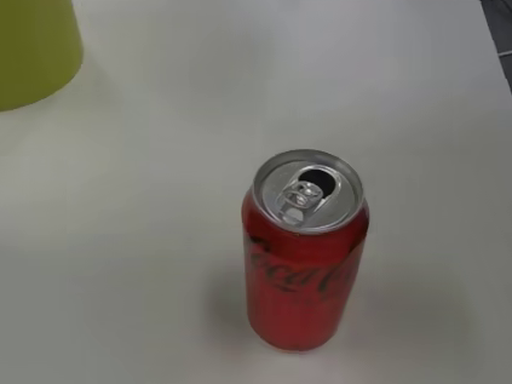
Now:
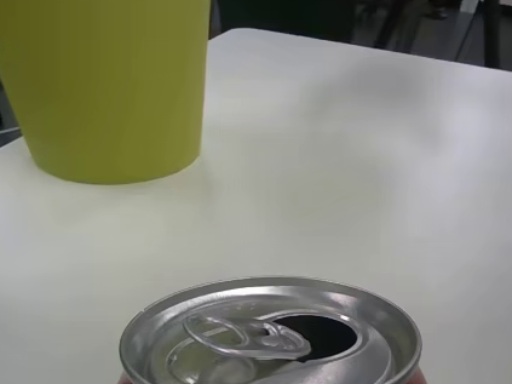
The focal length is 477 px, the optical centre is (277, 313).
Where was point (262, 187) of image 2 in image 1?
[153, 75]
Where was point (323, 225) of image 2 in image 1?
[216, 103]
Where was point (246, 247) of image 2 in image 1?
[159, 140]
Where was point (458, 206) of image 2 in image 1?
[323, 55]
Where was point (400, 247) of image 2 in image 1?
[281, 109]
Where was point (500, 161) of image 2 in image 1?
out of view
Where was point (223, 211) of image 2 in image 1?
[128, 109]
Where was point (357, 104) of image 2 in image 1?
out of view
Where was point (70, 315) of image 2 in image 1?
[46, 233]
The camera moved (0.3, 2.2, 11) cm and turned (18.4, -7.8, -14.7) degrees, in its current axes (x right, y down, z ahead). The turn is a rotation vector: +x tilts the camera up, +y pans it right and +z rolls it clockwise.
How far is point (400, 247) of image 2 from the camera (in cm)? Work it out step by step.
Match in image 1: (281, 109)
Lens distortion: small
With the camera's turn undone = (281, 109) rotated by (-18.4, 7.8, 14.7) degrees = (373, 285)
Parallax in y = 285 - 247 = 38 px
Pixels from centre = 285 - 313 = -28 px
Depth = (focal length × move down - pixels from centre × move ahead) / parallax = (477 × 2.2 - (-28) × 11) / 38 = (1049.4 - (-308)) / 38 = 1357.4 / 38 = 35.7 cm
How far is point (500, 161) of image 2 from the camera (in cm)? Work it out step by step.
Match in image 1: out of view, so can't triangulate
Depth by eye ≈ 50.3 cm
